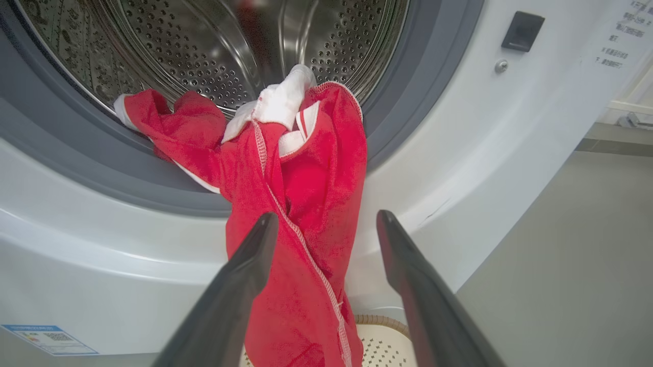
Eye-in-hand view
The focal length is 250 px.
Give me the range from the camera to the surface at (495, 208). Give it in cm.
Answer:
23.6 cm
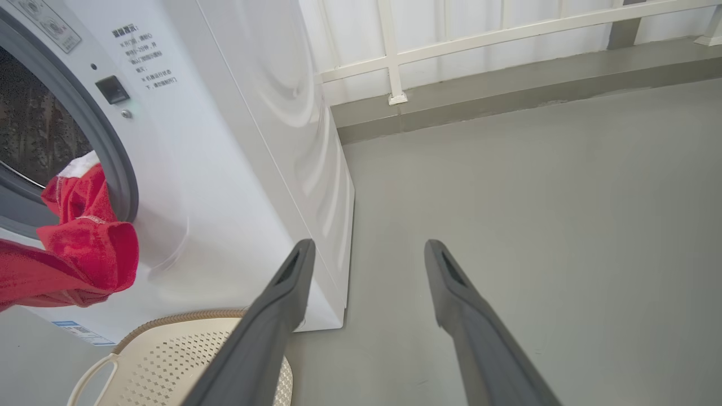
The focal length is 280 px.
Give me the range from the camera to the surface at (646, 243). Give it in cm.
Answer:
46.9 cm
